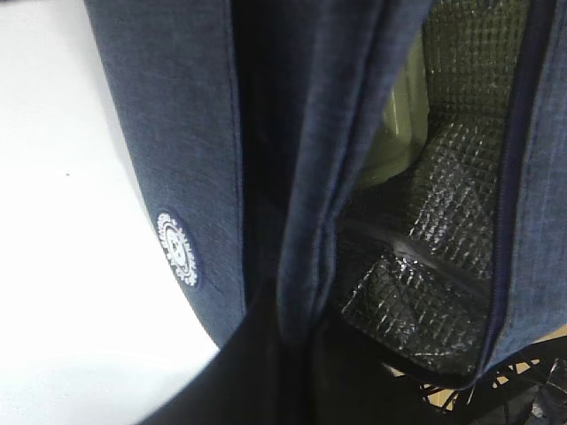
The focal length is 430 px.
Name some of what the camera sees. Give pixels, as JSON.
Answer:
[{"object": "round white emblem", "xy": [178, 247]}, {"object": "lunch box", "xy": [403, 124]}]

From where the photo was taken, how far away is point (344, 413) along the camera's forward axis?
63 mm

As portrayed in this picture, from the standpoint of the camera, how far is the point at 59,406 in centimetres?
26.2

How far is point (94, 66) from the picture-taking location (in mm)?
217

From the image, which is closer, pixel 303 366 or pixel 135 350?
pixel 303 366

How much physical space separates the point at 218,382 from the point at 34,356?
0.736 feet

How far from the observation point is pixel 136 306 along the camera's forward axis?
0.265 meters

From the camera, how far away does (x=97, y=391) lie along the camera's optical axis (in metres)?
0.270

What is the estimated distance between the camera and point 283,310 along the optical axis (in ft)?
0.320

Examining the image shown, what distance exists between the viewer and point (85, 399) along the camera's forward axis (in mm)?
268

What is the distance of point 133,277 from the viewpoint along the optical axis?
258mm

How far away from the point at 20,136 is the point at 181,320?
142mm

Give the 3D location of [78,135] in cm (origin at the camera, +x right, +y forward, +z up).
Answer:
(-10.4, 22.3, 3.2)

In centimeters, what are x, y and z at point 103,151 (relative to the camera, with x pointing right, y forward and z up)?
(-9.5, 23.0, 2.4)

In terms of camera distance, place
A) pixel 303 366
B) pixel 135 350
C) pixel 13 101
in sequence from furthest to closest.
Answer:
pixel 135 350 → pixel 13 101 → pixel 303 366

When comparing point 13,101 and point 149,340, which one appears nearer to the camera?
point 13,101

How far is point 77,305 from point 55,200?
0.063 m
